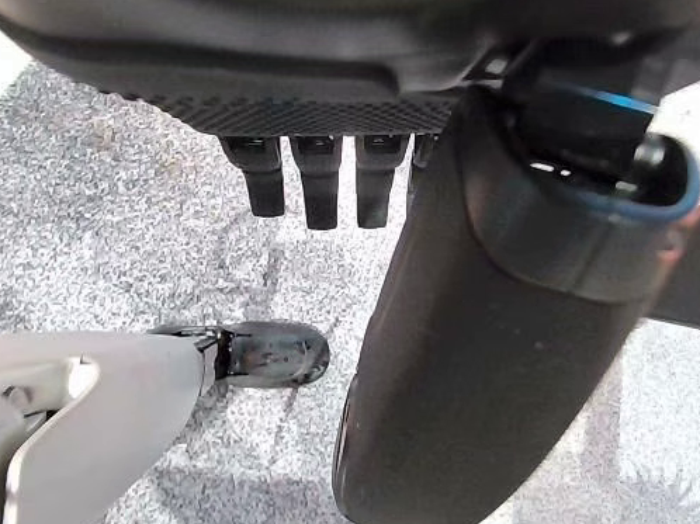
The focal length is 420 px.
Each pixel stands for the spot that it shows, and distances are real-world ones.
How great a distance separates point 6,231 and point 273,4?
0.529 m

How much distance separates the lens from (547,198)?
0.045 metres

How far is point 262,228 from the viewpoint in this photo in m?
0.489

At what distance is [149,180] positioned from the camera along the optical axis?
47.8 cm

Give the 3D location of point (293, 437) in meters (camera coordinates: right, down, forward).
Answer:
(-0.060, 0.186, 0.455)

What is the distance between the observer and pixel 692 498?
0.502 meters

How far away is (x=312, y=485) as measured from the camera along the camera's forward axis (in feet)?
1.471

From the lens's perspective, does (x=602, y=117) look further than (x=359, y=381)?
No

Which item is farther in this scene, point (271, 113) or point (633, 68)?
point (271, 113)

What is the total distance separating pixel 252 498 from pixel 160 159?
37.9 cm

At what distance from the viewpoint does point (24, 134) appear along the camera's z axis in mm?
467

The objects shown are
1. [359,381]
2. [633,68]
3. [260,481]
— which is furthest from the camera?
[260,481]

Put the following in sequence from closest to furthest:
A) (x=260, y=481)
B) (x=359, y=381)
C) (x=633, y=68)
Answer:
(x=633, y=68) → (x=359, y=381) → (x=260, y=481)

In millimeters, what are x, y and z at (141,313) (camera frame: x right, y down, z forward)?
(-220, 55, 451)

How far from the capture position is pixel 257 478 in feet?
1.450

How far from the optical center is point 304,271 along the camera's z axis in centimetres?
48.8

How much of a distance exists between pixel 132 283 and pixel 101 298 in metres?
0.033

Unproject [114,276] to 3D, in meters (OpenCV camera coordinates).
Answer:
(-0.250, 0.015, 0.453)

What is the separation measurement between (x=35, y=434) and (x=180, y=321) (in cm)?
32.5

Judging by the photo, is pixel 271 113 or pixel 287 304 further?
pixel 287 304

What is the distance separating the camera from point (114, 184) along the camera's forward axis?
1.545ft

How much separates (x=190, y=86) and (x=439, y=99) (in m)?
0.042

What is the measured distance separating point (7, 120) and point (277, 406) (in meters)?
0.432
